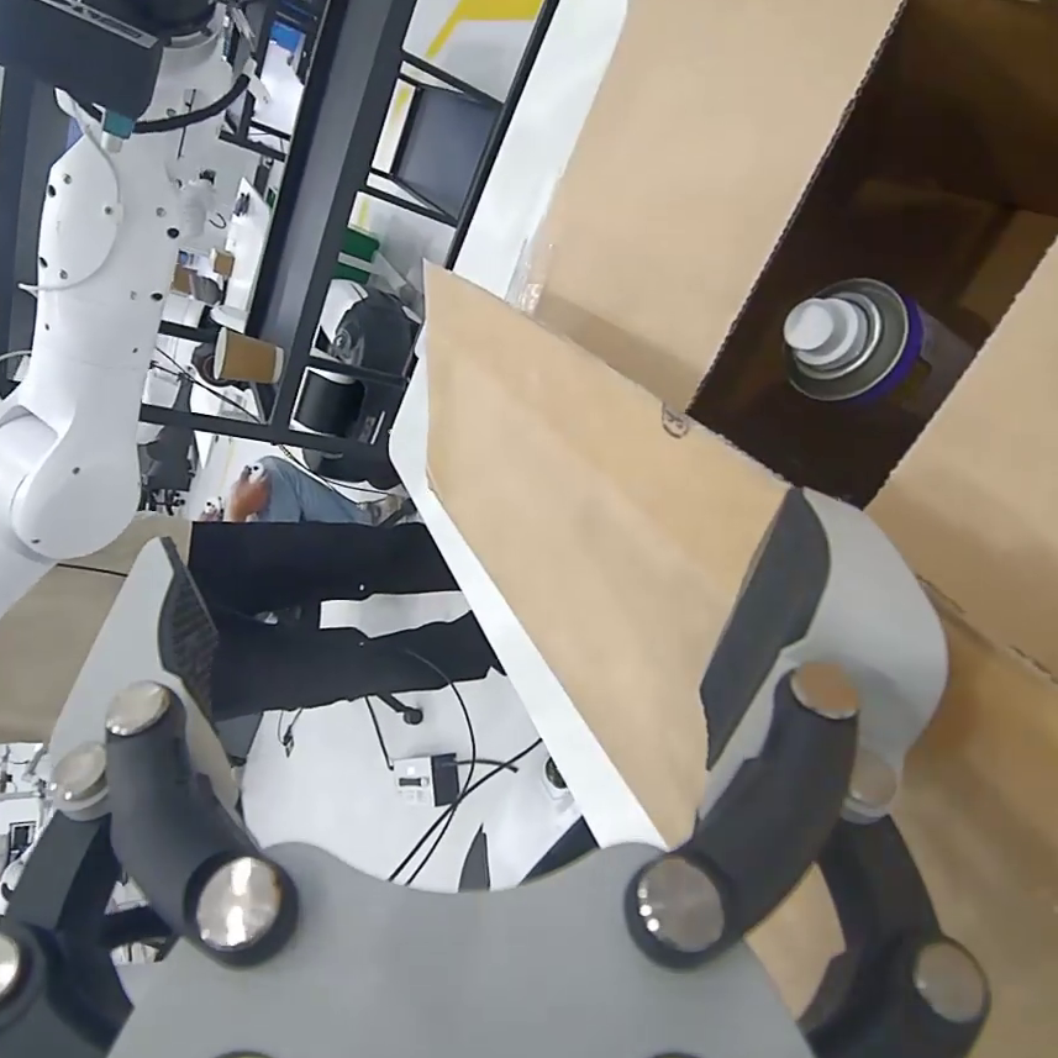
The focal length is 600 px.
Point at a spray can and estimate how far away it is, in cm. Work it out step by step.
Pixel: (861, 342)
Edges: (869, 403), (886, 286)
Size in pixels = √((886 - 869)² + (403 - 286)²) = 118 px
Actual size ≈ 3.8 cm
Distance = focal length · actual size / size in pixels = 600 · 3.8 / 118 = 19.3 cm
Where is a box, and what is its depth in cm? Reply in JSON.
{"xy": [1009, 116], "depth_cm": 16.9}
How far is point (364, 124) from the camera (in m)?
0.678
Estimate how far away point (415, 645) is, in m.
1.130
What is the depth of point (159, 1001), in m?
0.049
